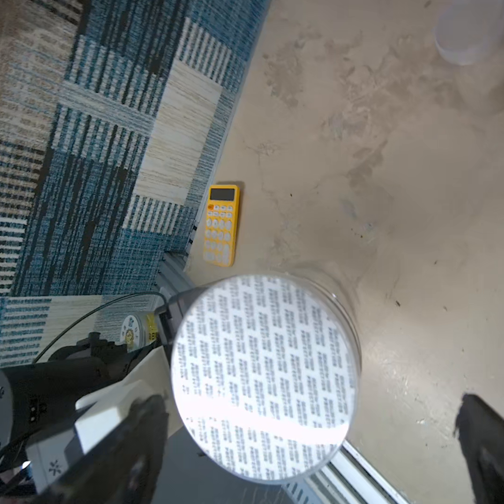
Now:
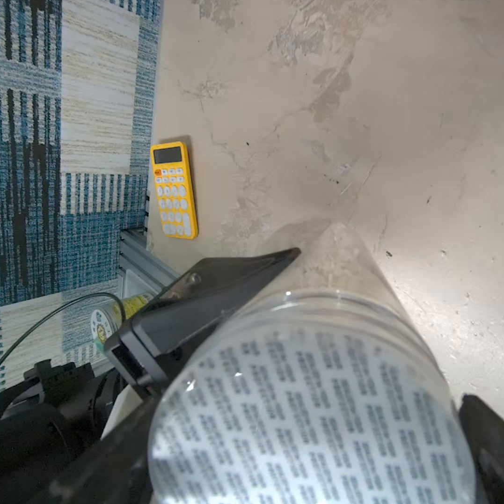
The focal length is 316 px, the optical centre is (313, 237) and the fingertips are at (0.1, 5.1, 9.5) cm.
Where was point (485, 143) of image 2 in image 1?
[485, 222]
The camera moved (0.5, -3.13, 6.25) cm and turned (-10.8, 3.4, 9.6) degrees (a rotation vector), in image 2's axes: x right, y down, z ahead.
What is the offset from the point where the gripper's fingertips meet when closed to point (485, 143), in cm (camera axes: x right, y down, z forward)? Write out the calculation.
In image 1: (485, 222)
Lens distortion: small
Corrected for the turn = (485, 222) rotated by (10.8, -3.4, -9.6) degrees = (457, 135)
Parallax in x = 457 - 485 = -28 px
Pixels from centre = 457 - 313 = 144 px
Depth = (focal length * move right - pixels from centre * move ahead) / parallax = (316 * 0.5 - 144 * 6.25) / (-28) = (158 - 900) / (-28) = -742 / (-28) = 26.5 cm
Right of the camera ~ 14.5 cm
Down from the camera ~ -7.4 cm
Offset = (right, down, depth) - fingertips = (14.5, -7.4, 26.5) - (0.1, 5.1, 9.5) = (14.4, -12.5, 17.0) cm
If I closed now, would that point be between the fingertips? no
